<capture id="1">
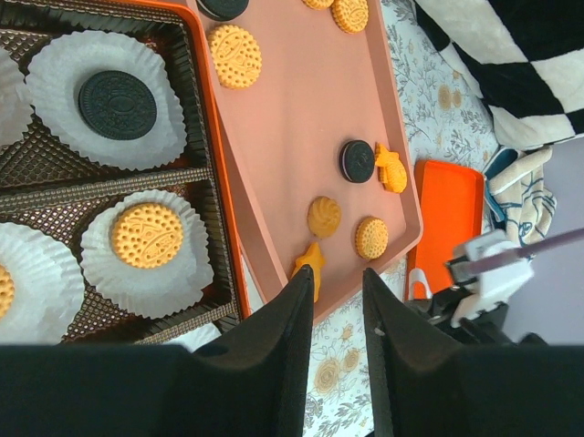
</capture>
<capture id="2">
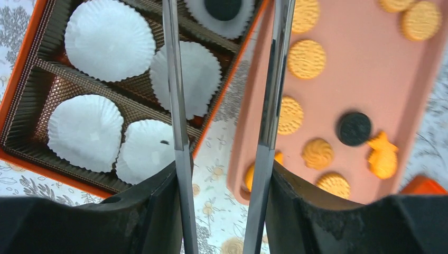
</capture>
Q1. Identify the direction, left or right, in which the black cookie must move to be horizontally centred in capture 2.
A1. left

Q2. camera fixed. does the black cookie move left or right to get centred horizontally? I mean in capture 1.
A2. right

